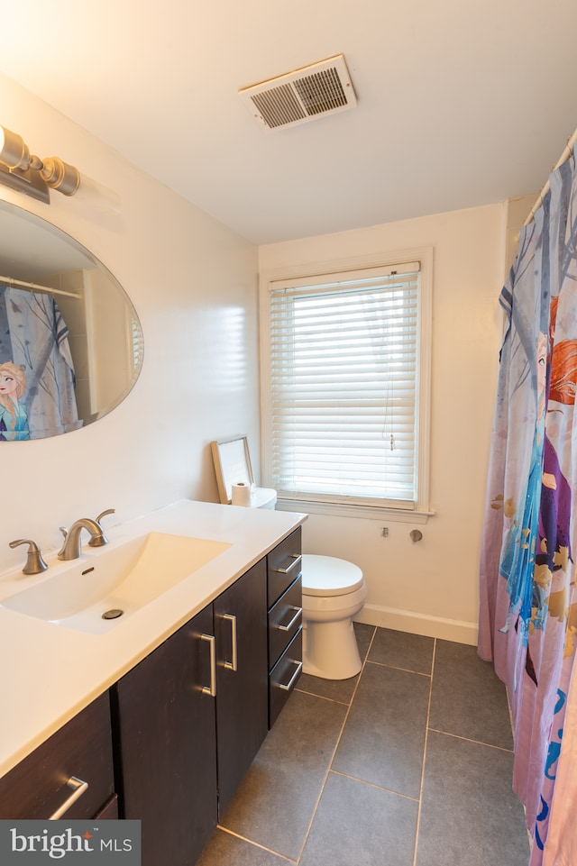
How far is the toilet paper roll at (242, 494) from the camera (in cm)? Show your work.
Opposite edges: (241, 482), (241, 506)
Real size: about 11.8 cm
Size in pixels = 506 - 482 = 24 px
Focal length: about 390 px
Distance from the camera = focal length * real size / size in pixels = 390 * 11.8 / 24 = 191.8 cm
